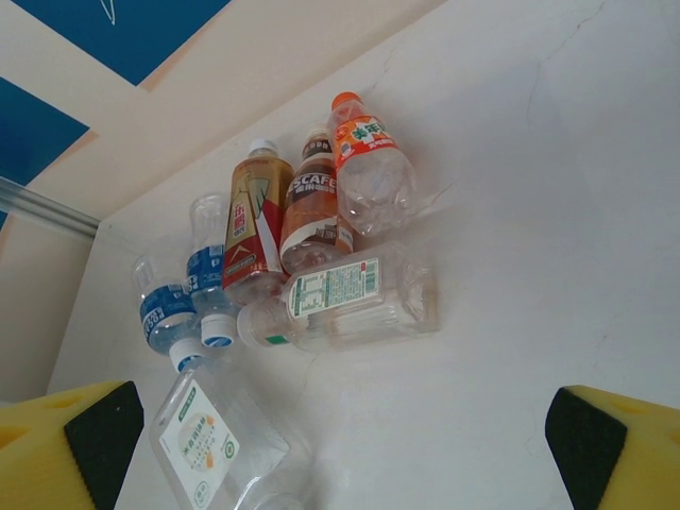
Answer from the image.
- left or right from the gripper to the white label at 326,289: left
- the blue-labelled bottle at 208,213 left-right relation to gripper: left
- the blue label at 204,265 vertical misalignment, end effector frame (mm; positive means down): 113
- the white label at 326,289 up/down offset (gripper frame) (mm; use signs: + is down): 77
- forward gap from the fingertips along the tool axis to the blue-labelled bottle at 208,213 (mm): 346
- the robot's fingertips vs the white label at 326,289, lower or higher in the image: lower
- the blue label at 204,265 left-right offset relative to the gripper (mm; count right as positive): -130
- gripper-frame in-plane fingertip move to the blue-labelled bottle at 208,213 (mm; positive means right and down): [-142, 87]
